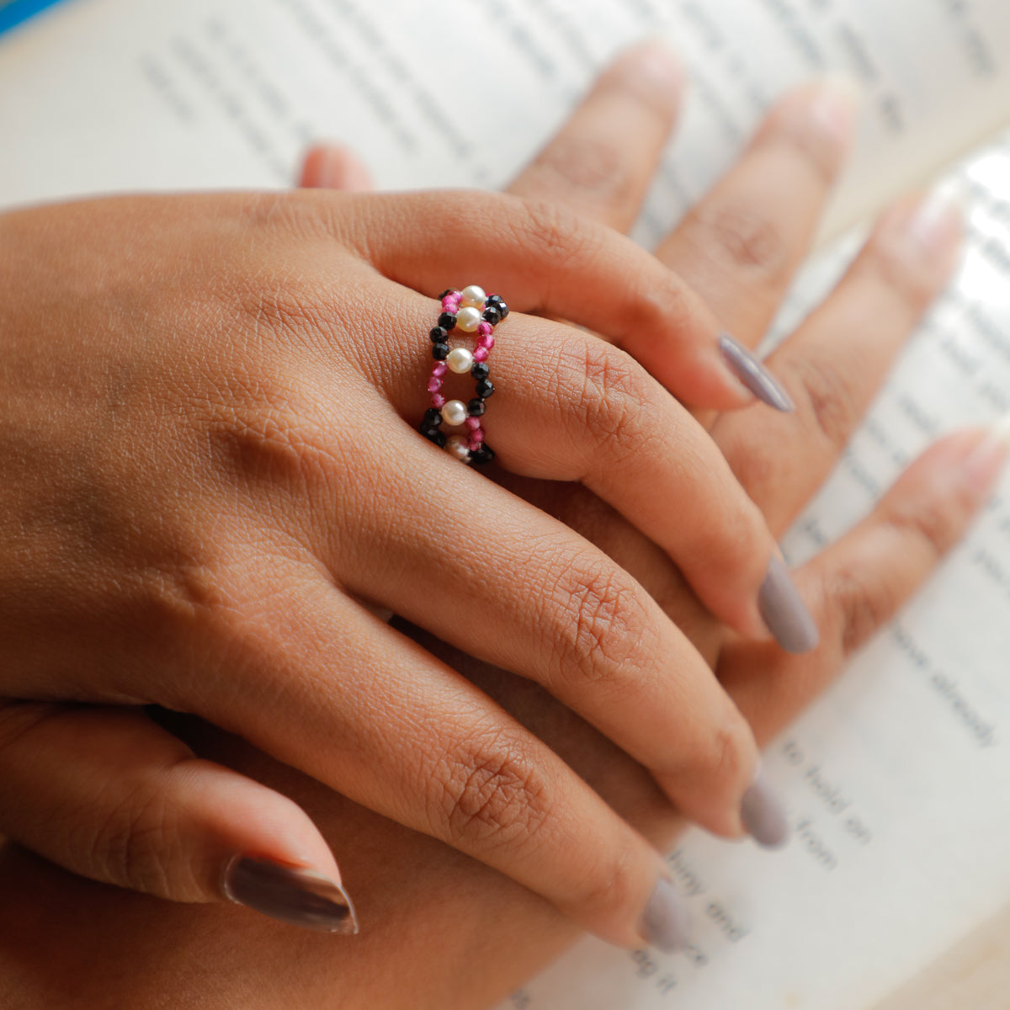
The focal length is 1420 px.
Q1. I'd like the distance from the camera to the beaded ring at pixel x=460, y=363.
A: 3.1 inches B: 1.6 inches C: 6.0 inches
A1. C: 6.0 inches

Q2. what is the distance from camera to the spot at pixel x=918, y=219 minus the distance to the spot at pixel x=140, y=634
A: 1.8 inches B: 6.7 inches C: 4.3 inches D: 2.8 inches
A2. D: 2.8 inches

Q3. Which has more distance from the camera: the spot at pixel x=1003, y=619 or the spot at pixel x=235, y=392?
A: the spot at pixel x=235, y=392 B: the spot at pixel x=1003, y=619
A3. B: the spot at pixel x=1003, y=619

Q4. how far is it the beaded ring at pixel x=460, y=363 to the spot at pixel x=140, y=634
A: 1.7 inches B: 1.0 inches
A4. A: 1.7 inches

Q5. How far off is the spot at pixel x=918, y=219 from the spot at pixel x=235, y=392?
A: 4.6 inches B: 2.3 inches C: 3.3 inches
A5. A: 4.6 inches

